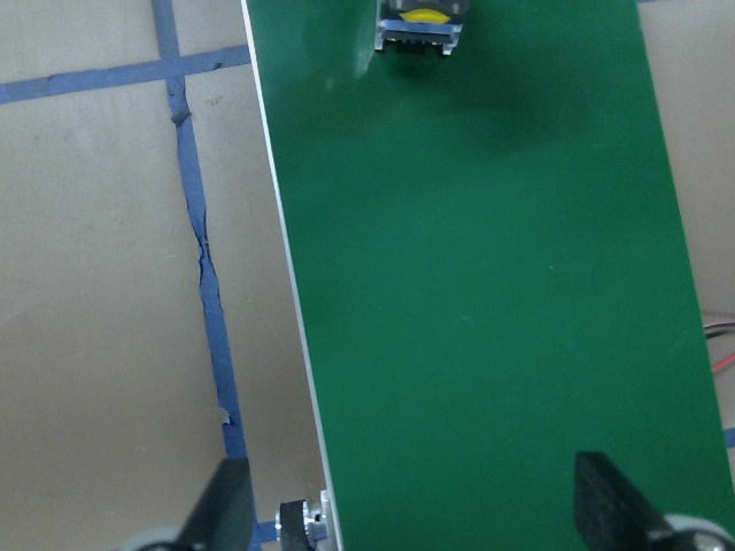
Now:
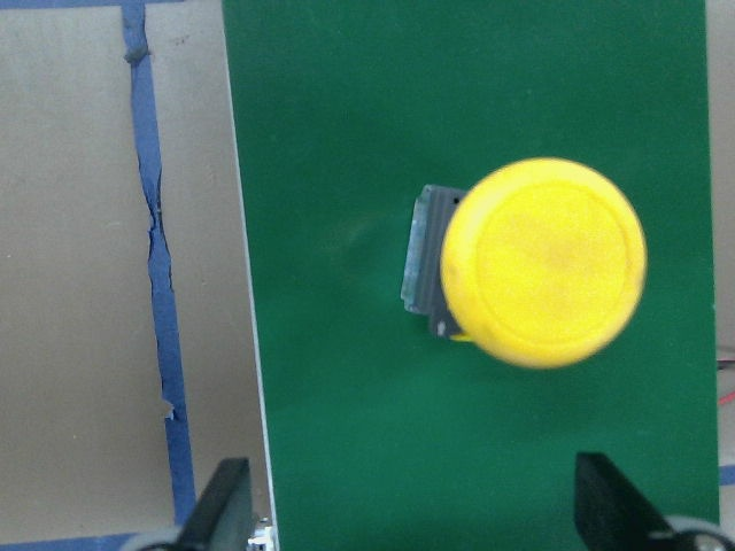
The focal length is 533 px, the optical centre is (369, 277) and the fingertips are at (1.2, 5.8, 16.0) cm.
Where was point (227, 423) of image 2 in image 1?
[277, 424]
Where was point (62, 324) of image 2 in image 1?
[128, 348]
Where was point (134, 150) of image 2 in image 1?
[183, 194]
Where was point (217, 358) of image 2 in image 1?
[264, 366]
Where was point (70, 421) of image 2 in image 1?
[139, 435]
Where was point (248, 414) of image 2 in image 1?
[297, 415]
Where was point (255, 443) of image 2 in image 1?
[303, 441]
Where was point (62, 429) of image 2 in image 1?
[133, 443]
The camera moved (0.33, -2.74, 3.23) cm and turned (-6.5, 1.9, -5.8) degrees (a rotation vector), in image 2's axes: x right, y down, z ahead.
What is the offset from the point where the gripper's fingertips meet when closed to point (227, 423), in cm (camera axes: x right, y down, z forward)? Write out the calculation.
Match in image 1: (277, 424)
Lens distortion: small
With the camera's turn undone = (277, 424) rotated by (6.5, -1.9, 5.8) degrees = (250, 351)
Shift in y = 351 − 423 = -72 px
Pixels from centre = 351 − 277 = 74 px
Depth = (focal length × move down − pixels from centre × move ahead) / shift = (533 × (-2.74) − 74 × 3.23) / (-72) = (-1460.42 − 239.02) / (-72) = -1699.44 / (-72) = 23.6 cm
Right of the camera = (x − centre x) × depth / focal length = (227 − 369) × 23.6 / 533 = -6.3 cm
Down from the camera = (y − centre y) × depth / focal length = (423 − 277) × 23.6 / 533 = 6.5 cm
Offset = (right, down, depth) − fingertips = (-6.3, 6.5, 23.6) − (1.2, 5.8, 16.0) = (-7.5, 0.7, 7.6) cm
Would closing now pinch that exact spot? no
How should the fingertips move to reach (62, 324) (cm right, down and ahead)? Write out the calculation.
Match in image 1: (128, 348)
Lens distortion: small
With the camera's turn undone = (128, 348) rotated by (6.5, -1.9, 5.8) degrees = (105, 262)
Shift in y = 262 − 324 = -62 px
Pixels from centre = 262 − 277 = -15 px
Depth = (focal length × move down − pixels from centre × move ahead) / shift = (533 × (-2.74) − (-15) × 3.23) / (-62) = (-1460.42 − (-48.45)) / (-62) = -1411.97 / (-62) = 22.8 cm
Right of the camera = (x − centre x) × depth / focal length = (62 − 369) × 22.8 / 533 = -13.1 cm
Down from the camera = (y − centre y) × depth / focal length = (324 − 277) × 22.8 / 533 = 2.0 cm
Offset = (right, down, depth) − fingertips = (-13.1, 2.0, 22.8) − (1.2, 5.8, 16.0) = (-14.3, -3.8, 6.8) cm
Would closing now pinch that exact spot? no
